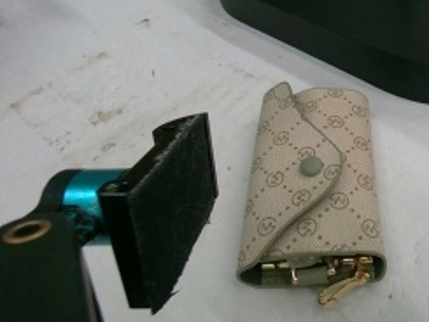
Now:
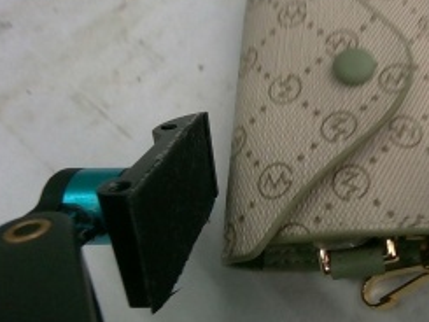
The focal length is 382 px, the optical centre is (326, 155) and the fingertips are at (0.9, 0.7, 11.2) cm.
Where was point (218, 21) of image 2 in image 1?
[240, 139]
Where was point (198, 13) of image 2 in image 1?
[229, 135]
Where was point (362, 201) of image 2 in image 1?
[312, 237]
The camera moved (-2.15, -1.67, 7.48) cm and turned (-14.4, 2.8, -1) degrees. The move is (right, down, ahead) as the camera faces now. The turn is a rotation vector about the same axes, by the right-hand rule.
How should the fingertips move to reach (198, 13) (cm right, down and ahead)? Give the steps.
Match in image 1: (229, 135)
Lens distortion: small
Without the rotation = (229, 135) rotated by (14.4, -2.8, 1) degrees = (205, 32)
Shift in y = 32 - 13 = 19 px
Pixels from centre = 32 - 155 = -123 px
Depth = (focal length × move down - pixels from centre × move ahead) / shift = (382 × (-1.67) - (-123) × 7.48) / 19 = (-637.94 - (-920.04)) / 19 = 282.1 / 19 = 14.8 cm
Right of the camera = (x - centre x) × depth / focal length = (198 - 326) × 14.8 / 382 = -5.0 cm
Down from the camera = (y - centre y) × depth / focal length = (13 - 155) × 14.8 / 382 = -5.5 cm
From the fingertips = (right, down, depth) - fingertips = (-5.0, -5.5, 14.8) - (0.9, 0.7, 11.2) = (-5.9, -6.2, 3.6) cm
Would the fingertips close on that exact spot? no
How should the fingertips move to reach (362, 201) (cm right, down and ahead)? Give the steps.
Match in image 1: (312, 237)
Lens distortion: small
Without the rotation = (312, 237) rotated by (14.4, -2.8, 1) degrees = (293, 139)
Shift in x = 293 - 362 = -69 px
Pixels from centre = 293 - 326 = -33 px
Depth = (focal length × move right - pixels from centre × move ahead) / shift = (382 × (-2.15) - (-33) × 7.48) / (-69) = (-821.3 - (-246.84)) / (-69) = -574.46 / (-69) = 8.3 cm
Right of the camera = (x - centre x) × depth / focal length = (362 - 326) × 8.3 / 382 = 0.8 cm
Down from the camera = (y - centre y) × depth / focal length = (201 - 155) × 8.3 / 382 = 1.0 cm
From the fingertips = (right, down, depth) - fingertips = (0.8, 1.0, 8.3) - (0.9, 0.7, 11.2) = (-0.1, 0.3, -2.9) cm
Would the fingertips close on that exact spot? maybe
